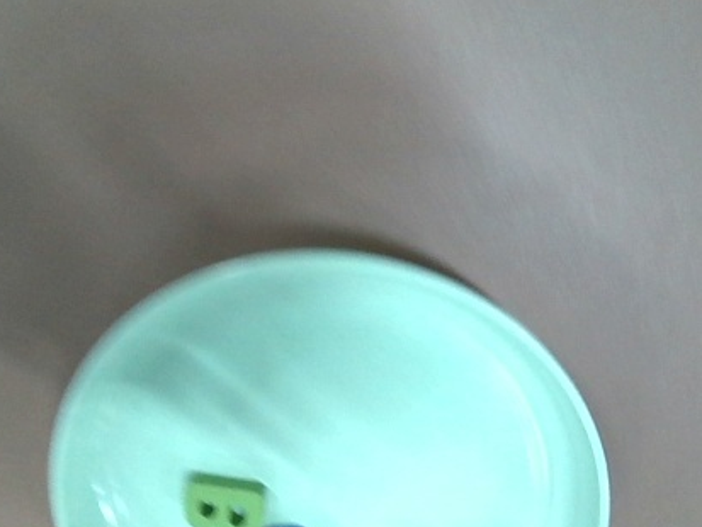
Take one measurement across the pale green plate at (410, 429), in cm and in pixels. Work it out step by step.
True span ~ 18.7 cm
Opposite edges: (58, 420), (606, 476)
Span in the image = sqrt((606 - 58)**2 + (476 - 420)**2) = 551 px
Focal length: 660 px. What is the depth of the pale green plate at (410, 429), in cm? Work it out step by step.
Depth = focal length * true span / span in the image = 660 * 18.7 / 551 = 22.4 cm
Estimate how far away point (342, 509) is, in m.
0.257
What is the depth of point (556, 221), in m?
0.214
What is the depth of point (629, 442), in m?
0.241
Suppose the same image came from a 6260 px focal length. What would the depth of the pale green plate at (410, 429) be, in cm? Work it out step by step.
Depth = focal length * true span / span in the image = 6260 * 18.7 / 551 = 212.5 cm
